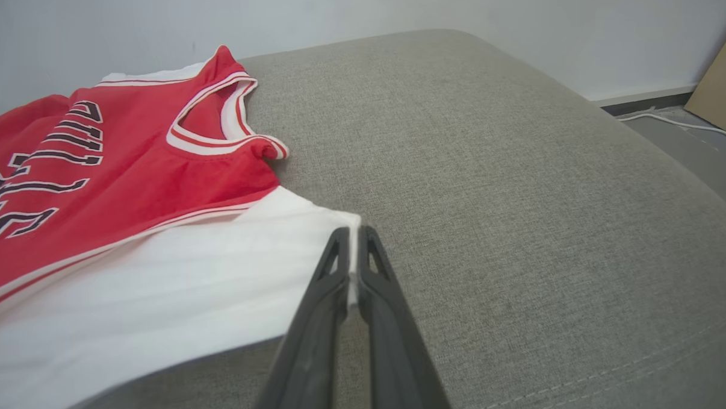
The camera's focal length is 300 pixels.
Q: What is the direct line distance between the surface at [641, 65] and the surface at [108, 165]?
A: 112 cm
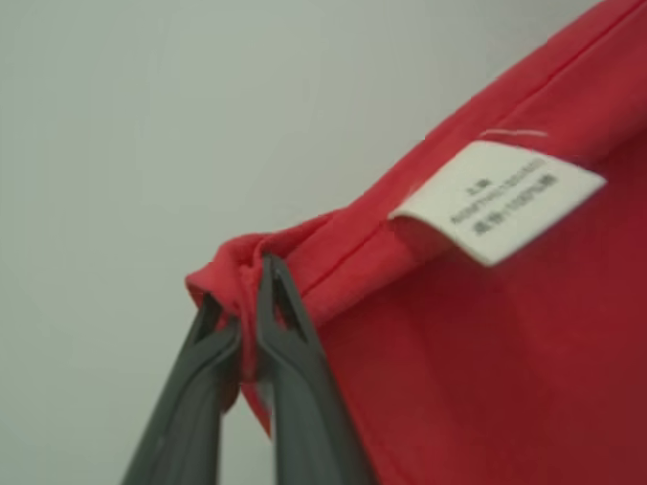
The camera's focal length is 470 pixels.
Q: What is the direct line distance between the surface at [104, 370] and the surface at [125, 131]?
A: 22 cm
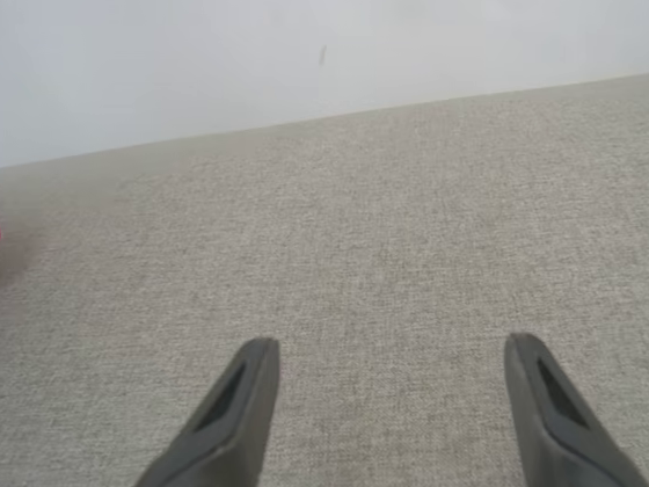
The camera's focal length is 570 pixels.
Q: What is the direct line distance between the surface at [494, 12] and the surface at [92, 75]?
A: 38 cm
